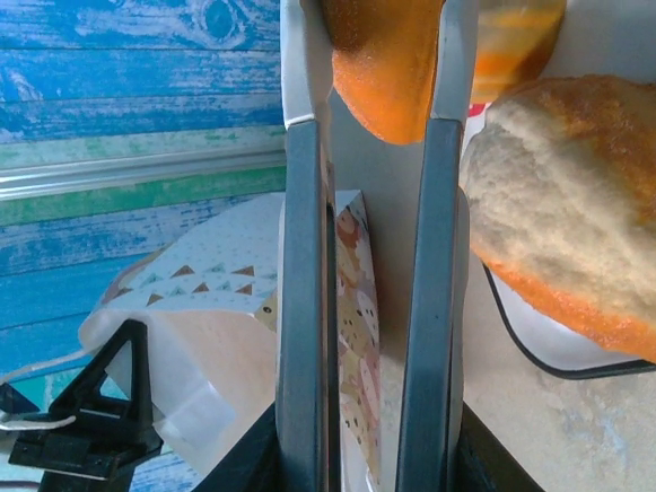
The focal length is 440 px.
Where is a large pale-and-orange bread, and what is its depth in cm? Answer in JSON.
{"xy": [591, 179], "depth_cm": 14.8}
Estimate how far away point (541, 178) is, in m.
0.161
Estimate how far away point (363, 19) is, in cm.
11.3
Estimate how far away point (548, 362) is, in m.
0.242
